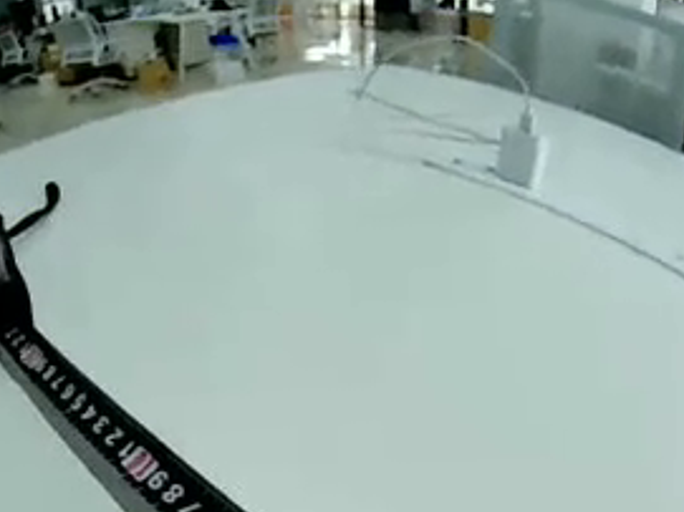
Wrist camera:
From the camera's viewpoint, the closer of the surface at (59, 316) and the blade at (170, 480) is the blade at (170, 480).
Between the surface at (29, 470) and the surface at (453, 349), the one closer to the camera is the surface at (29, 470).
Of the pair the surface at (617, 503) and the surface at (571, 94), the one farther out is the surface at (571, 94).
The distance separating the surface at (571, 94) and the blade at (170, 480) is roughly 113 cm.
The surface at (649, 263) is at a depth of 40 cm.
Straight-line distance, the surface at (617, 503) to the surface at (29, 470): 26 cm.
